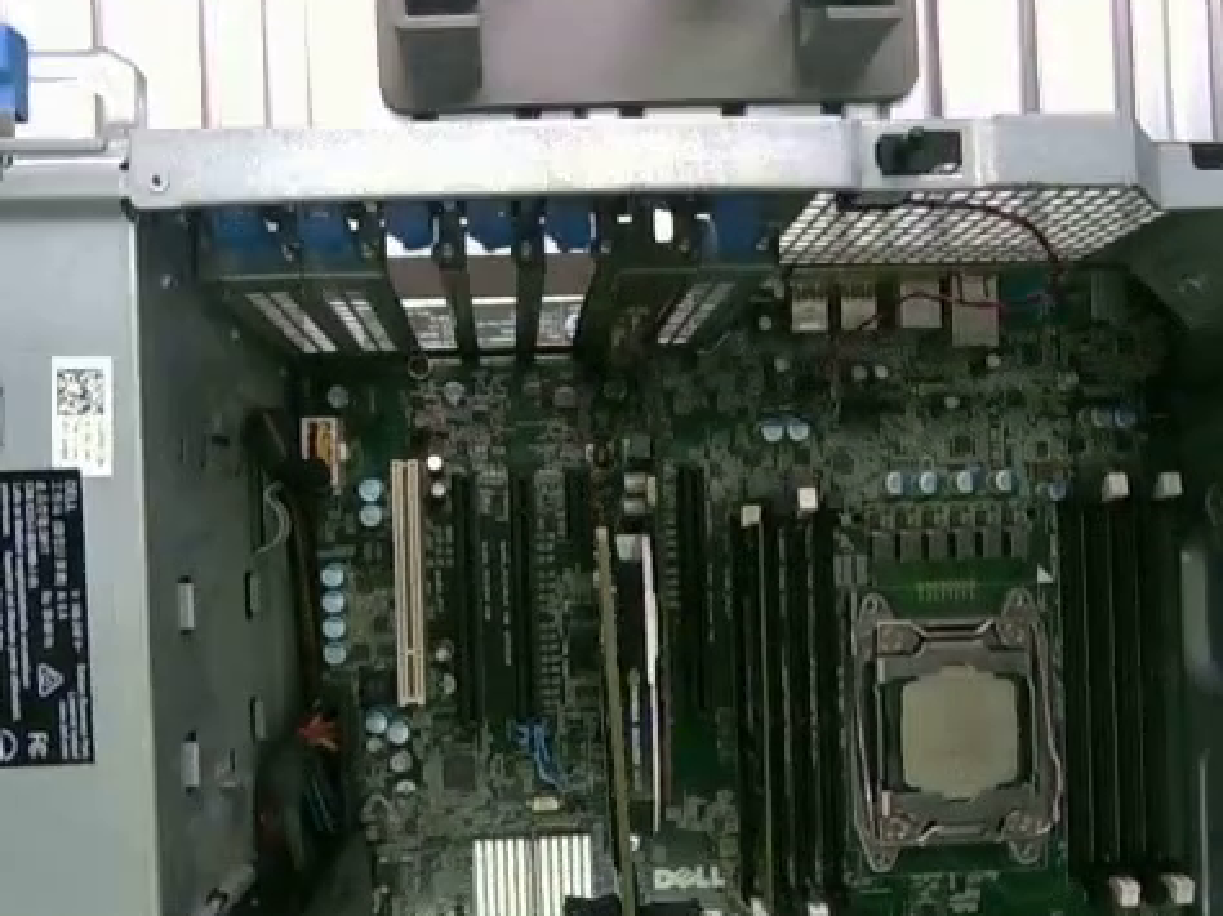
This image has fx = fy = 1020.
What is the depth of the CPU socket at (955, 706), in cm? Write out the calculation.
Actual size ≈ 8.3 cm
Edge pixels: (952, 620), (960, 844)
Apparent size = √((960 - 952)² + (844 - 620)²) = 224 px
Distance = focal length · actual size / apparent size = 1020 · 8.3 / 224 = 37.8 cm
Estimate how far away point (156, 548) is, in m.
0.230
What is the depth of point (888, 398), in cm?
37.9
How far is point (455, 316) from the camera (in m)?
0.315
